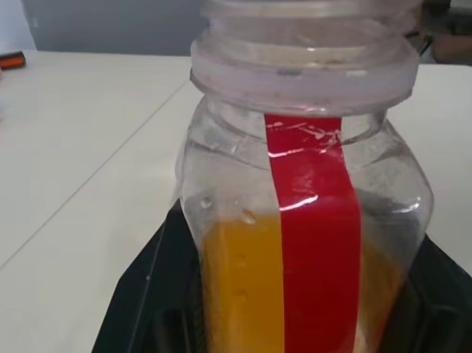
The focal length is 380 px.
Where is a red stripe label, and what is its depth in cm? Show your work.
Position in the image: (319, 207)
Edges: (282, 256), (359, 251)
Apparent size = sqrt((359 - 282)**2 + (256 - 251)**2) = 77 px
Actual size ~ 1.2 cm
Depth = focal length * actual size / apparent size = 380 * 1.2 / 77 = 5.9 cm
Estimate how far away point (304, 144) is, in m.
0.062
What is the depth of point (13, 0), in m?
0.722
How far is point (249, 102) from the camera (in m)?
0.064
